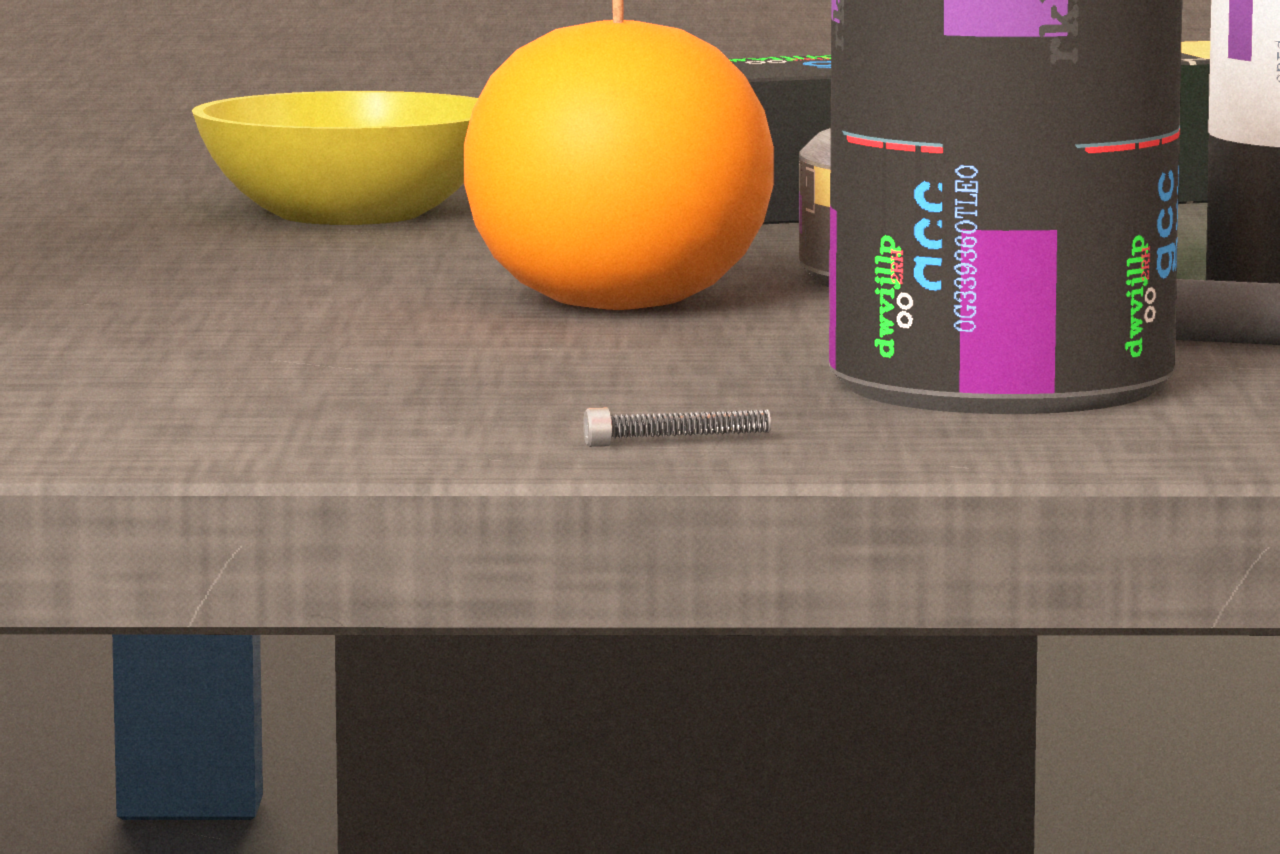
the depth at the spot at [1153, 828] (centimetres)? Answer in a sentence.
The distance from the camera to the spot at [1153, 828] comes out to 357.4 centimeters.
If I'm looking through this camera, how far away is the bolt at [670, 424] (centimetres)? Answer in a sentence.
The camera is separated from the bolt at [670, 424] by 93.1 centimeters.
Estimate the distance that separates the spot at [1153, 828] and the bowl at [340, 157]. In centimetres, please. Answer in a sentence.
The vector from the spot at [1153, 828] to the bowl at [340, 157] has a length of 244.1 centimeters.
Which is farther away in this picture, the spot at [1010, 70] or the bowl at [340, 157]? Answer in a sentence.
When the spot at [1010, 70] and the bowl at [340, 157] are compared by camera distance, the farther is the bowl at [340, 157].
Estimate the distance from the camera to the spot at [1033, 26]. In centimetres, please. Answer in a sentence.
The spot at [1033, 26] lies at roughly 94.6 centimeters from the camera.
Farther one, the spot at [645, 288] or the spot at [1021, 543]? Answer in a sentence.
Of the spot at [645, 288] and the spot at [1021, 543], the more remote from the camera is the spot at [645, 288].
